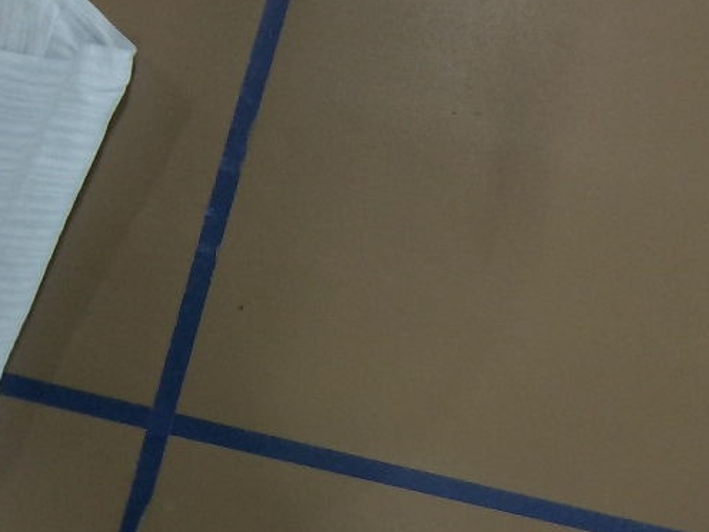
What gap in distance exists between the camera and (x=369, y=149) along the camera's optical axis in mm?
300

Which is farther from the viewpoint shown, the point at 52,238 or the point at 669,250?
the point at 669,250

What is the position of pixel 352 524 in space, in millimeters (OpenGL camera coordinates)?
(-1, -117, -298)

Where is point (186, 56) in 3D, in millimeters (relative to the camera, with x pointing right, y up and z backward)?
(-74, 92, -297)

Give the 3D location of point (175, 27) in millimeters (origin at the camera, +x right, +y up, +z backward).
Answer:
(-79, 105, -297)

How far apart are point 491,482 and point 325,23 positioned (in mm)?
222

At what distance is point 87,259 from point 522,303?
194mm

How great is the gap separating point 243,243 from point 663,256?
0.195 meters

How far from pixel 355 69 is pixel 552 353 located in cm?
15.9

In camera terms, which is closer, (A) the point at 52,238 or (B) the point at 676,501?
(A) the point at 52,238

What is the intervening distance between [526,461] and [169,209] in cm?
19.8

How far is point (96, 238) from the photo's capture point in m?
0.295

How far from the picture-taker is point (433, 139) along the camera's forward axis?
30.1 cm

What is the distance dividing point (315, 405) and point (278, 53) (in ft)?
0.519

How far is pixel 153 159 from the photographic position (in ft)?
0.972

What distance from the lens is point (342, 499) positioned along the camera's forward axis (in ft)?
0.978

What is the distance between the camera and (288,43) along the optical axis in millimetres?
299

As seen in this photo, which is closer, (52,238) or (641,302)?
(52,238)

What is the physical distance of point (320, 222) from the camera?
29.9 cm

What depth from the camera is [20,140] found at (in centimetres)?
28.8

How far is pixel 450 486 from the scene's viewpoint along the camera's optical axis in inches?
11.80
